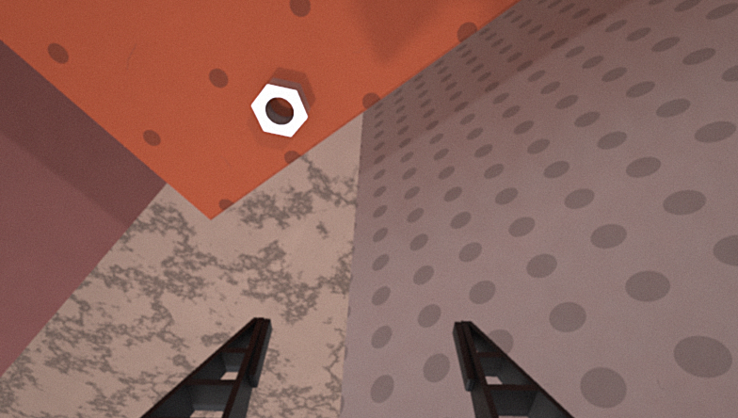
Q1. Please tell me the depth of the nut at 275,119 as seen from the camera.
A1. 0.220 m.

Q2. What depth would a depth sensor at the camera report for the point at 172,242?
A2. Close to 1.093 m.

Q3. Between the point at 515,212 and the point at 120,250, what's the distance?
A3. They're about 1.145 m apart.

